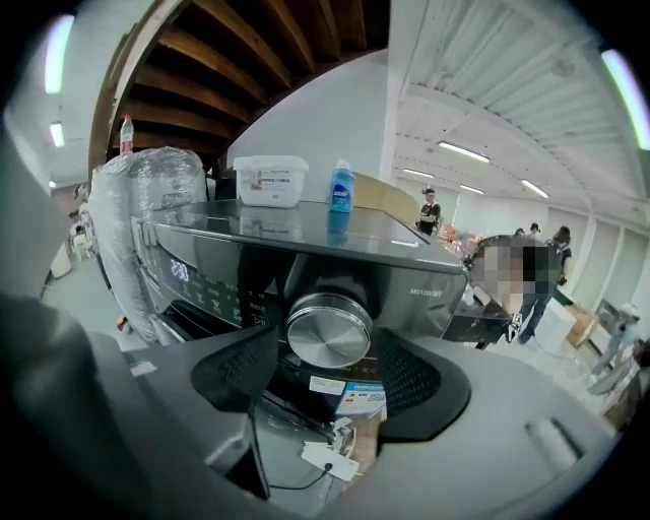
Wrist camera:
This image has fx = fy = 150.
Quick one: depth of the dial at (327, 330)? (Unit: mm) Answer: 97 millimeters
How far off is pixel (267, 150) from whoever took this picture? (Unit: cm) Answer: 137.2 centimeters
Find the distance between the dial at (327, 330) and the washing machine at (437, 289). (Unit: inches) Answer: 3.3 inches
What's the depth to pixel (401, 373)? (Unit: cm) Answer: 6.1 centimeters
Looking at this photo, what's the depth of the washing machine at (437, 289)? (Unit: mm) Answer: 94 millimeters
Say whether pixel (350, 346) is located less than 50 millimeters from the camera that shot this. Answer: No
